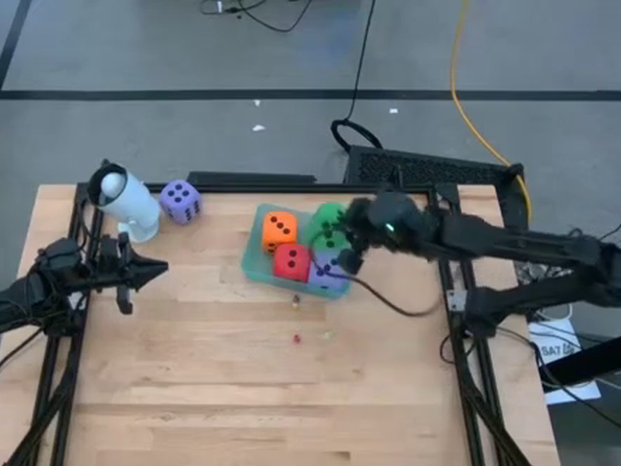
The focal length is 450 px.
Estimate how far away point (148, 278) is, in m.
0.912
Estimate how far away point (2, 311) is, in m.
0.833
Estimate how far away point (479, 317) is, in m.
0.894
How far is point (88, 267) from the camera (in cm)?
87.7
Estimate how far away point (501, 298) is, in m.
0.870
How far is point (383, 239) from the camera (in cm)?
78.2
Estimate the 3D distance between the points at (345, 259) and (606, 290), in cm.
39.1
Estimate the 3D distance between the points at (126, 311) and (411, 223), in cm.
53.7
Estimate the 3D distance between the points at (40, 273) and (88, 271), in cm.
9.2
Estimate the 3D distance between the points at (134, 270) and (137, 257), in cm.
3.7
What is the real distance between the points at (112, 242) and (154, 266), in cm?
10.6
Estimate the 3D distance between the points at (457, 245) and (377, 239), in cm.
14.1
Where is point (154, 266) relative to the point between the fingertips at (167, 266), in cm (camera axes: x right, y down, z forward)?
-2.6, 0.0, 0.1
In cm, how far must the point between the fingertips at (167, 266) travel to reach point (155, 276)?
3.0
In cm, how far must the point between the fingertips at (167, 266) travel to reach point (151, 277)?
3.8
